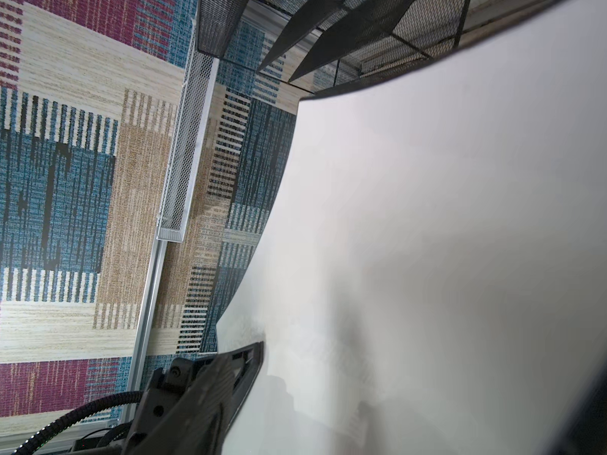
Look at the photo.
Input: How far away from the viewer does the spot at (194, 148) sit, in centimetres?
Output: Roughly 53.9 centimetres.
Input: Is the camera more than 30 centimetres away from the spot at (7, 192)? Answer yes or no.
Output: Yes.
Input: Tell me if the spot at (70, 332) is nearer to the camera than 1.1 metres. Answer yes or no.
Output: Yes.
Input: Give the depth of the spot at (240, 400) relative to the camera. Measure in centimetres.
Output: Roughly 17.5 centimetres.
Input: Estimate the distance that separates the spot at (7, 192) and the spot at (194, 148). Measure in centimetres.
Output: Roughly 35.6 centimetres.
